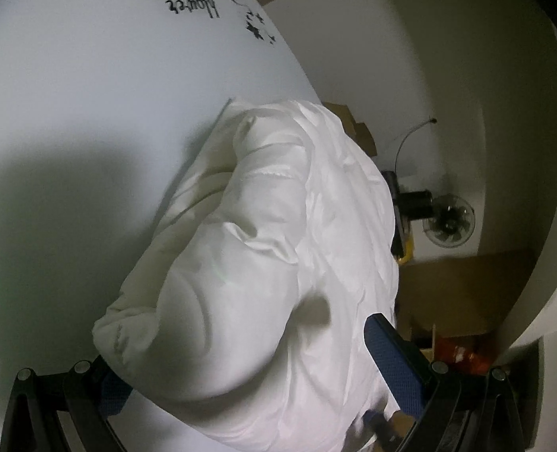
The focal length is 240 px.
Work out which of the spot at pixel x=128, y=192 and the spot at pixel x=407, y=196 is closer to the camera.
(a) the spot at pixel x=407, y=196
(b) the spot at pixel x=128, y=192
=> b
Camera distance of the spot at pixel x=97, y=73?
(a) 3.2 inches
(b) 1.1 inches
(c) 1.6 inches
(d) 2.2 inches
=> a
Give me the range from the camera to the spot at pixel x=369, y=336.
(a) 4.0 inches
(b) 1.8 inches
=> a
Is the spot at pixel x=255, y=87 out past 5.4 inches from the camera?
(a) No
(b) Yes
=> b
What is the distance between the spot at pixel x=438, y=162 and the spot at pixel x=407, y=196, measured point to point?
(a) 37.9 inches
(b) 18.3 inches
(c) 78.4 inches
(d) 8.8 inches
=> b
Relative to the camera, is the spot at pixel x=438, y=162 farther off than the spot at pixel x=429, y=327?
(a) Yes
(b) No
=> b
